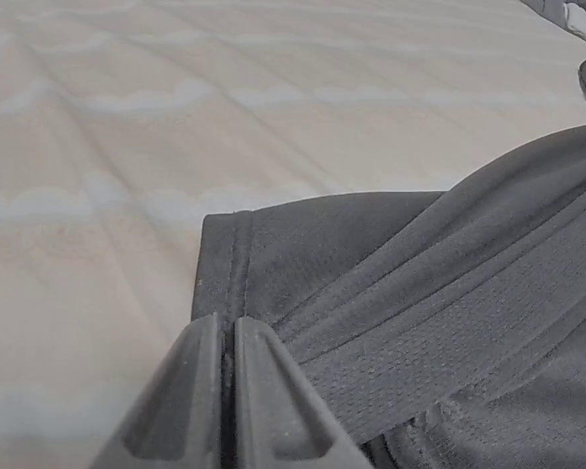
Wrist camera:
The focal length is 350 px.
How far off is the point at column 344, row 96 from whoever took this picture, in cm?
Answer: Around 19.9 centimeters
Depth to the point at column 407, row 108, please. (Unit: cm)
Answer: Around 20.6 centimeters
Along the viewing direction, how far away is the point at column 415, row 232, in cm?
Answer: Around 13.3 centimeters
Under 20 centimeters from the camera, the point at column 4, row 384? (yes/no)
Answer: Yes
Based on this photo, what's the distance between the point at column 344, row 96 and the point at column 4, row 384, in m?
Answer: Around 0.210 meters
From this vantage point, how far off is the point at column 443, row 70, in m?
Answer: Around 0.254 meters
